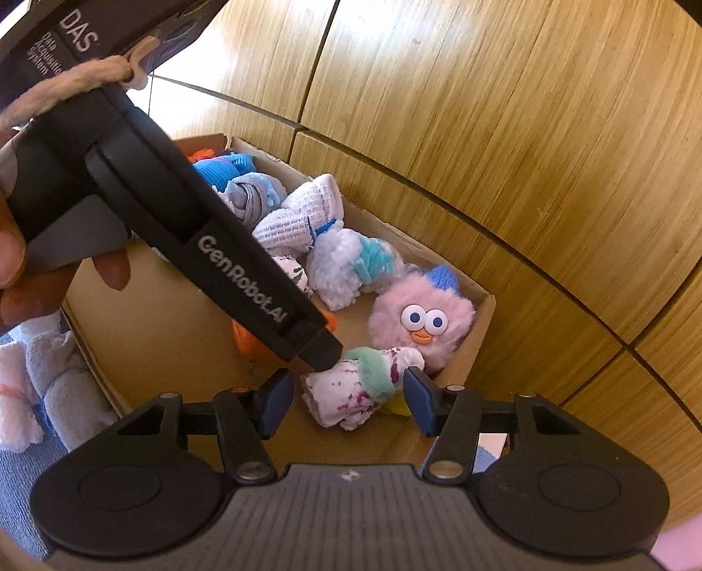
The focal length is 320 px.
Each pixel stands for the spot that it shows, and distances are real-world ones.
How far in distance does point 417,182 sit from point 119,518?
251 millimetres

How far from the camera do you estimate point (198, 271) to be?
0.080m

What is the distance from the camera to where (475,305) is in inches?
9.39

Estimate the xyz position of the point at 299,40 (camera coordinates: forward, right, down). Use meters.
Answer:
(0.220, -0.044, -0.234)

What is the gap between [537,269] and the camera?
21.0 cm

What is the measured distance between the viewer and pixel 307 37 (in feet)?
0.708

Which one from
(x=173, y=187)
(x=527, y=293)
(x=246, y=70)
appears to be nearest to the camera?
(x=173, y=187)

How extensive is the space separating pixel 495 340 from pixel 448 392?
0.177 meters

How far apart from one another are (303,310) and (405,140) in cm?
17.8

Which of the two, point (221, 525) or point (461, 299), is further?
point (461, 299)

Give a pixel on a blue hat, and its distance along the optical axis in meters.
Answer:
(443,278), 0.213 meters

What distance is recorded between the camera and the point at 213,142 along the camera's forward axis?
0.978 feet

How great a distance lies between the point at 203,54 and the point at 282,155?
19.2 centimetres

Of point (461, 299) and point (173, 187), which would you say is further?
point (461, 299)

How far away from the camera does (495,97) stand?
0.170m

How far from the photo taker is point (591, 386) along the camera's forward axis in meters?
0.217

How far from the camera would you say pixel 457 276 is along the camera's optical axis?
0.244 metres

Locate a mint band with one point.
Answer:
[376,375]

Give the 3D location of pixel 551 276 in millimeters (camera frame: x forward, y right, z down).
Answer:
(204, 146, -19)

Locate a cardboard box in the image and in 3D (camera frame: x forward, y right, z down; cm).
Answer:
(478, 343), at (18.3, 7.7, 2.4)
